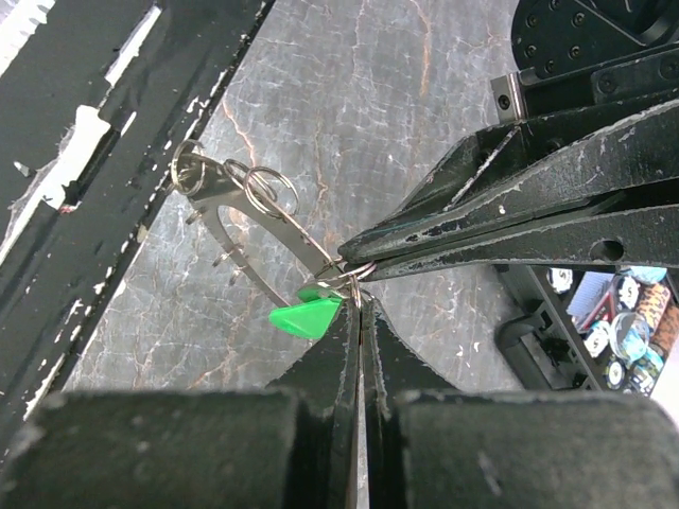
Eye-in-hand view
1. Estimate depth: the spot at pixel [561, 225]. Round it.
I'd say 0.13 meters.
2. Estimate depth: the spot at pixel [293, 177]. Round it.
I'd say 0.40 meters.
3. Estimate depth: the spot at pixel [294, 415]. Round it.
I'd say 0.04 meters.
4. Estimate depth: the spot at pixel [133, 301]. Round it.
I'd say 0.34 meters.
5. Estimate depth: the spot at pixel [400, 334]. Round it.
I'd say 0.45 meters.
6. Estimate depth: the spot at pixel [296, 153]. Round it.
I'd say 0.40 meters.
